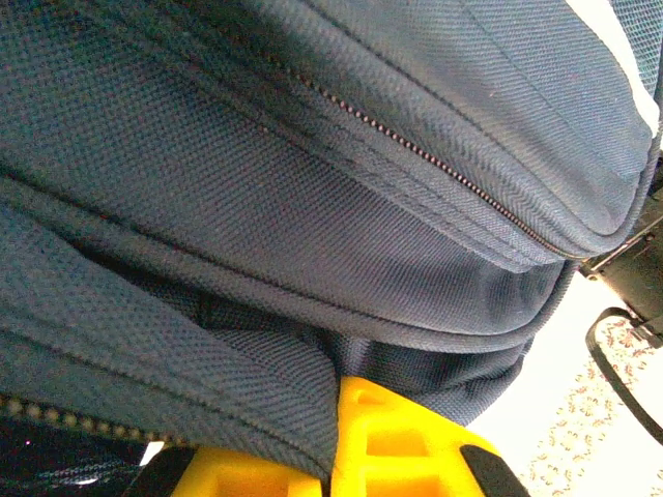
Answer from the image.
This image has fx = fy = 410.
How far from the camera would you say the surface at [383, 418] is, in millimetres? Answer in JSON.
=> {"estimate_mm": 72}
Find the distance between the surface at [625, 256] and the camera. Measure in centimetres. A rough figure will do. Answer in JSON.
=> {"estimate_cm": 20}
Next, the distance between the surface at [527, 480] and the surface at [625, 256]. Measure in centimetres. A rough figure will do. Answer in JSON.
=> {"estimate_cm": 56}
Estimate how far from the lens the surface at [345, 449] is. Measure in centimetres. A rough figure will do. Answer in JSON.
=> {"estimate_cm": 6}
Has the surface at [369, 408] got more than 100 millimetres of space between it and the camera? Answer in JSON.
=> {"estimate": false}
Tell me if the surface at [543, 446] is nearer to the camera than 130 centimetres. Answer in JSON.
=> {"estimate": true}
